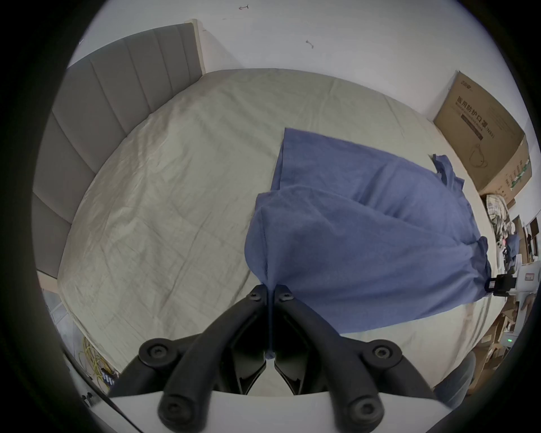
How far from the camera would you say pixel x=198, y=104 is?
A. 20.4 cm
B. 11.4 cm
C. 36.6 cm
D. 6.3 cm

C.

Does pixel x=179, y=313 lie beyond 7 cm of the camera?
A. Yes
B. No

A.

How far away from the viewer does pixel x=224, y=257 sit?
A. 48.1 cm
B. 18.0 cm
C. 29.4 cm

B.

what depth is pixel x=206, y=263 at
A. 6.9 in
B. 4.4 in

A.

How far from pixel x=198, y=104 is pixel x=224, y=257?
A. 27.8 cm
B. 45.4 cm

B.

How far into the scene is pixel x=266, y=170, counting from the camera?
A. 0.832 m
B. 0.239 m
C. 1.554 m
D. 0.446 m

B.

